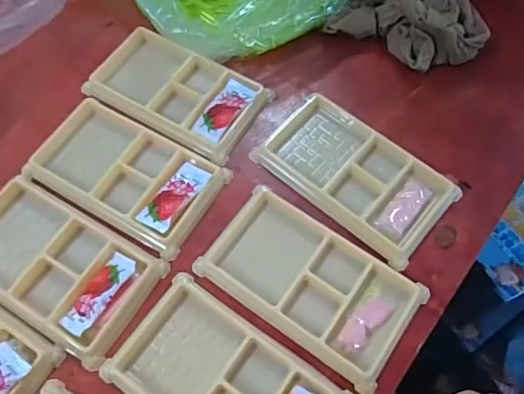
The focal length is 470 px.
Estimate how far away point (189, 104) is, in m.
0.376
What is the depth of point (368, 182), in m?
0.343
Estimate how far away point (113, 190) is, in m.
0.342
